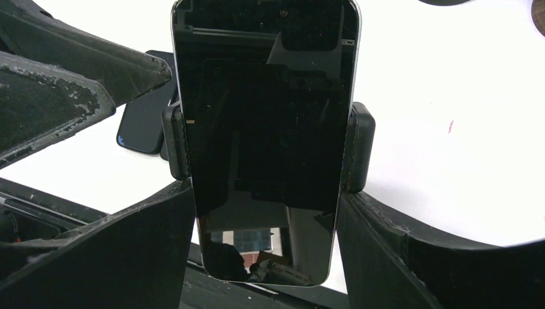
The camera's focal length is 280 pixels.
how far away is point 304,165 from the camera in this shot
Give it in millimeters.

Estimated at 122 mm.

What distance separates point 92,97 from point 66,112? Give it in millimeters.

~11 mm

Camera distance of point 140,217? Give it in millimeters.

I'd say 91 mm.

